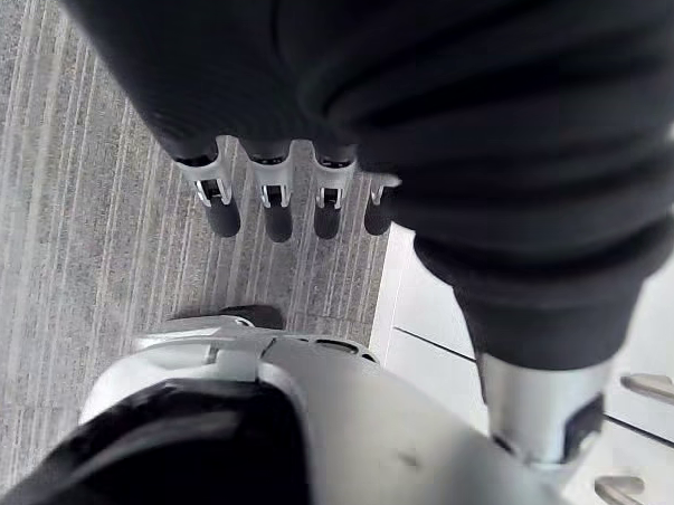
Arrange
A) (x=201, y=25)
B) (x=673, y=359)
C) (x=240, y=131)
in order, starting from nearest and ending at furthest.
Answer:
(x=201, y=25) < (x=240, y=131) < (x=673, y=359)

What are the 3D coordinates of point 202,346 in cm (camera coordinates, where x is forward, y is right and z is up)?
(8.2, -3.2, -2.3)

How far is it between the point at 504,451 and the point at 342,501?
5.1 centimetres

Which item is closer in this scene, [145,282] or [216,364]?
[216,364]

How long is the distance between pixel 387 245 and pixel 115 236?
452mm

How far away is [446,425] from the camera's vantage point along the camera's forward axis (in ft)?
0.246

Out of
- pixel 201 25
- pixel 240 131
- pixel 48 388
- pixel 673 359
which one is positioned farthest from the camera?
pixel 48 388

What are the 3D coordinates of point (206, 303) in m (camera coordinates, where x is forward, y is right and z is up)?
(0.569, -0.215, -0.084)

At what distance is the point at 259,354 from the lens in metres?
0.072

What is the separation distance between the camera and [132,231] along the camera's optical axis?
1.797 feet

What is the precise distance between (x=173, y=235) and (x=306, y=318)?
26.0 cm

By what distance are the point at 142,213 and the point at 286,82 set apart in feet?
1.860

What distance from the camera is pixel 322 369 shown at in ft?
0.256

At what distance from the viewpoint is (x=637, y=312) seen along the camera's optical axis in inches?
7.61

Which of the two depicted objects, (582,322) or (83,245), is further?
(83,245)

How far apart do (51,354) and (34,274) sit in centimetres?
12.2

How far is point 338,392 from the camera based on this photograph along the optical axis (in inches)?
2.79

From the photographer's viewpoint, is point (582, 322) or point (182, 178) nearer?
point (582, 322)

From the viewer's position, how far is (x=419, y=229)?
7.1cm

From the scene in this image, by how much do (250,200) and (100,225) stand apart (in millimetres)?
226

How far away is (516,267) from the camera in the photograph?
2.35 inches

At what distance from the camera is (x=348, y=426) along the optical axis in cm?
6.0

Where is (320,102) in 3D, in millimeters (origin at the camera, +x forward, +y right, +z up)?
(69, -3, 30)
